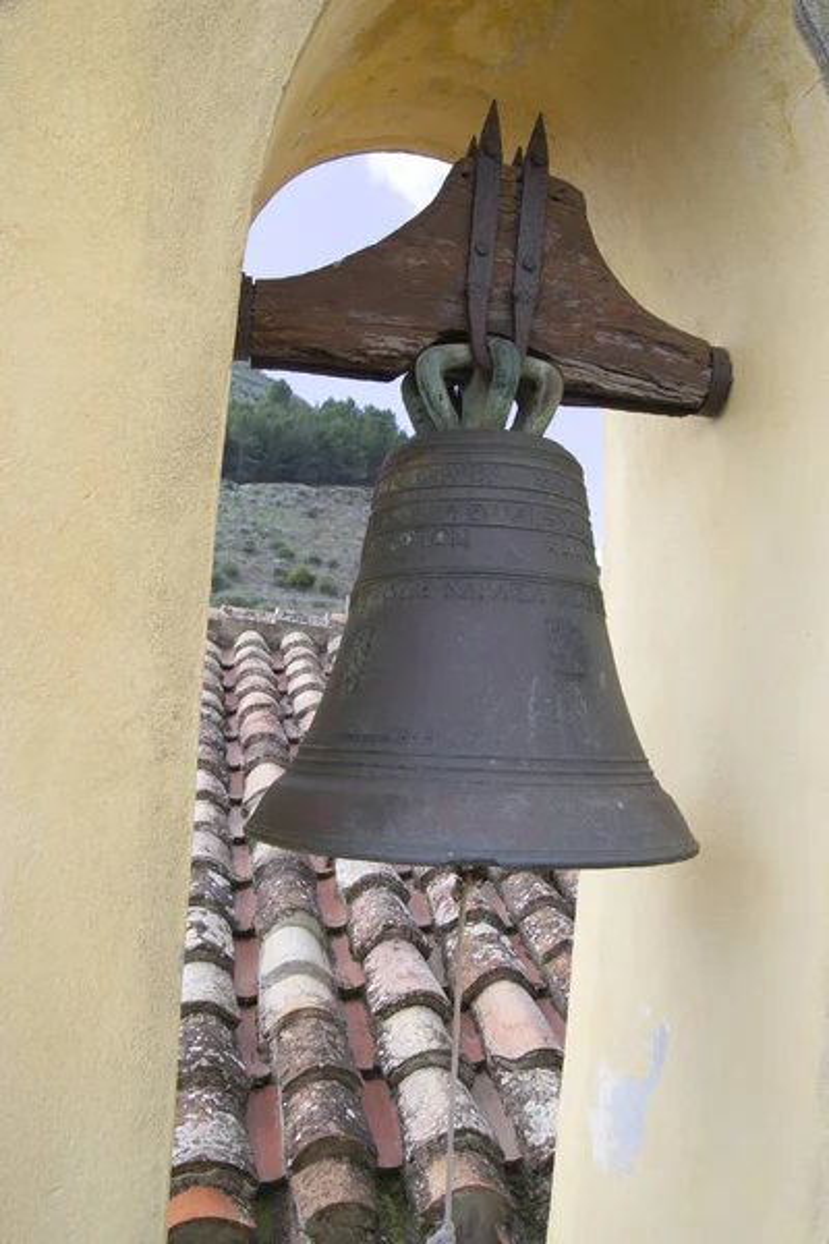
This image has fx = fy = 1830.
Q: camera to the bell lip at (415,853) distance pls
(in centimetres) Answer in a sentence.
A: The camera is separated from the bell lip at (415,853) by 186 centimetres.
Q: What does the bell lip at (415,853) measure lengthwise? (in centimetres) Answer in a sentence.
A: Judging from the image, the bell lip at (415,853) is about 48 centimetres long.
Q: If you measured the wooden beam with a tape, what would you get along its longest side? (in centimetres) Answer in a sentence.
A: Taking its longest dimension, the wooden beam measures about 56 centimetres.
